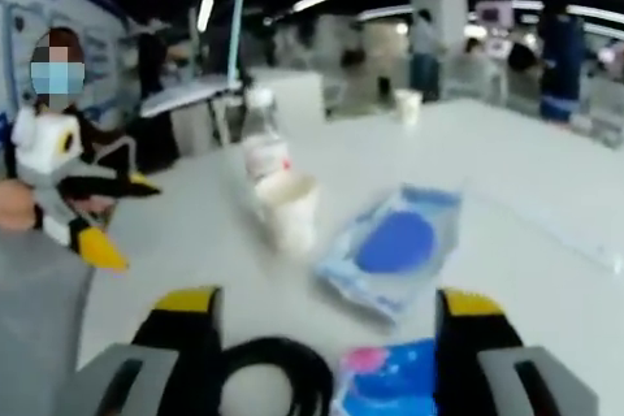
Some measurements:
### Seen from in front of a backlit sign showing this photo, does the cup appear to the left or right of the plastic pack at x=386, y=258?
left

### If the picture were flipped upside down, would the bottle at x=263, y=143 be above the plastic pack?
no

### Which arrow key, right or left, moves a cursor on this image from the plastic pack toward the bottle at x=263, y=143?
left

### If you scatter-plot the objects' pixel coordinates on matplotlib's default y-up axes without inverting them, which of the cup or the plastic pack is plotted higher?
the plastic pack

